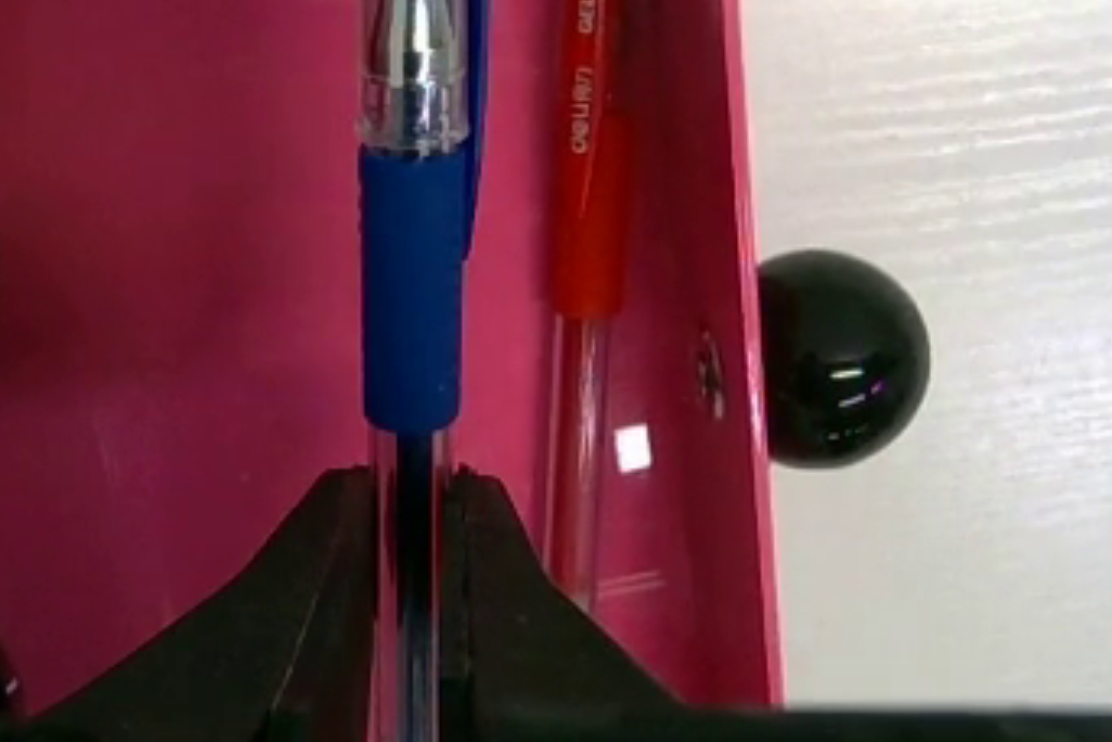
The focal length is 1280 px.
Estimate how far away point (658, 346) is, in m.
0.181
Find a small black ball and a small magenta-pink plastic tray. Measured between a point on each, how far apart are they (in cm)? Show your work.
Small black ball: at (843, 356), depth ≈ 16.9 cm
Small magenta-pink plastic tray: at (63, 144), depth ≈ 17.7 cm
Difference across the image ≈ 11.0 cm
Depth difference = 17.7 − 16.9 = 0.8 cm
Total distance = √(difference across the image² + depth difference²) = √(11.0² + 0.8²) = 11.0 cm
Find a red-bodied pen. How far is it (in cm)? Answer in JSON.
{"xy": [586, 177], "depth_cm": 17.5}
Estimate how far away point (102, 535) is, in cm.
19.8
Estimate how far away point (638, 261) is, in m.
0.179
